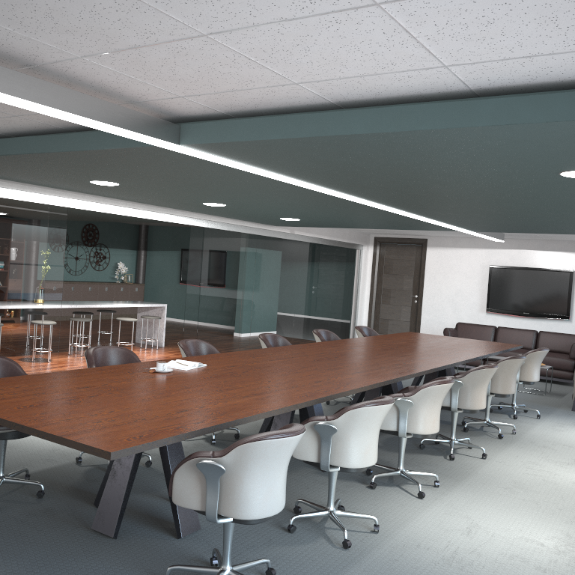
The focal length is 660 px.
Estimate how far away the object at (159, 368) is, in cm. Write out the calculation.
Endpoints: (149, 368), (172, 371)
Actual size ≈ 14.3 cm
Size in pixels = √((172 − 149)² + (371 − 368)²) = 23 px
Depth = focal length × actual size / size in pixels = 660 × 14.3 / 23 = 410.3 cm
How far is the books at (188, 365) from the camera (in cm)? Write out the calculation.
Endpoints: (166, 364), (206, 366)
Actual size ≈ 26.5 cm
Size in pixels = √((206 − 166)² + (366 − 364)²) = 40 px
Depth = focal length × actual size / size in pixels = 660 × 26.5 / 40 = 437.2 cm
